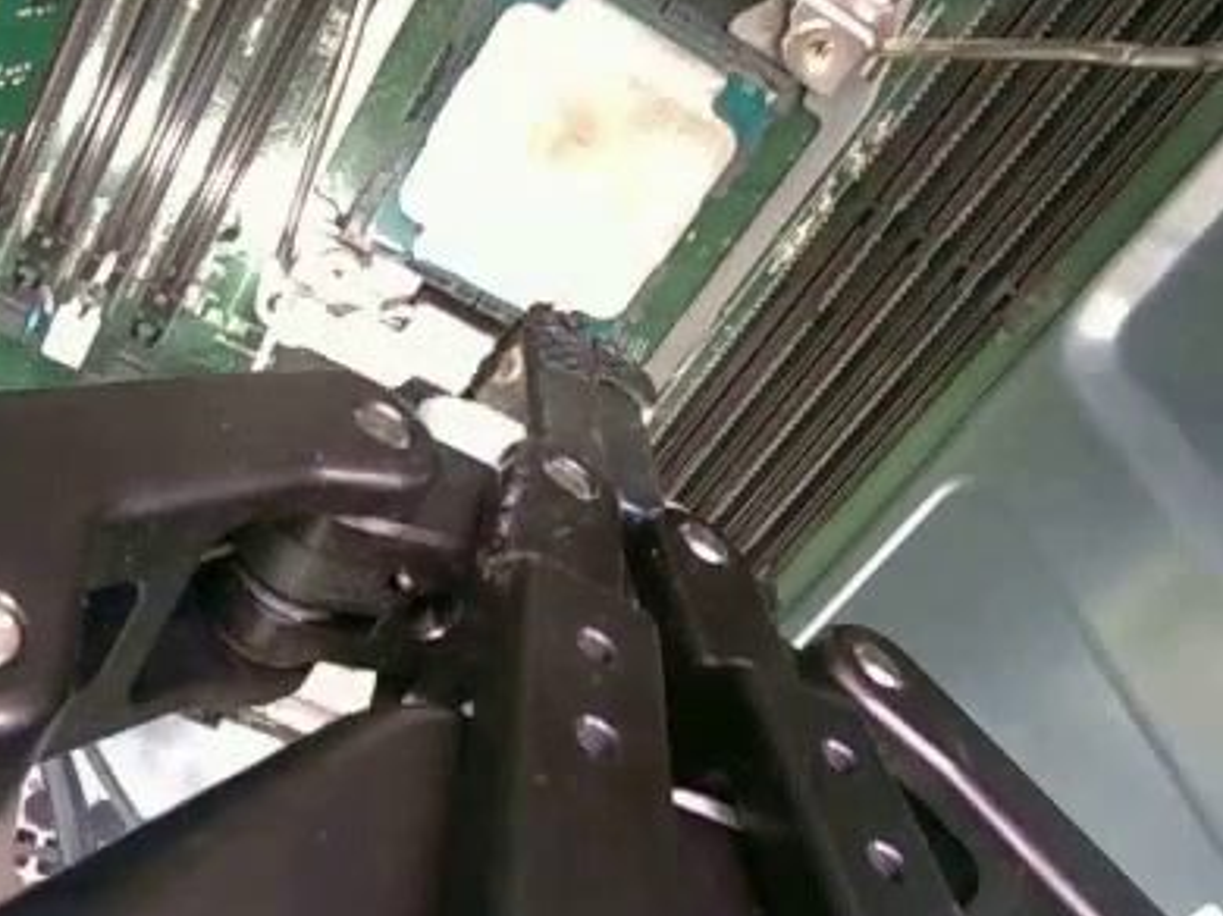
Query: Grasp planning: width of the cpu at (572, 161)?
[1] 184 millimeters [2] 43 millimeters [3] 89 millimeters [4] 379 millimeters
Result: 2
Query: Please tell me the depth of the thin locking lever rod at (1074, 45) as seen from the camera.
[1] 188 millimeters [2] 398 millimeters [3] 42 millimeters [4] 89 millimeters
Result: 1
Query: In this picture, how far from the camera is the cpu at (572, 161)?
[1] 116 millimeters [2] 194 millimeters
Result: 2
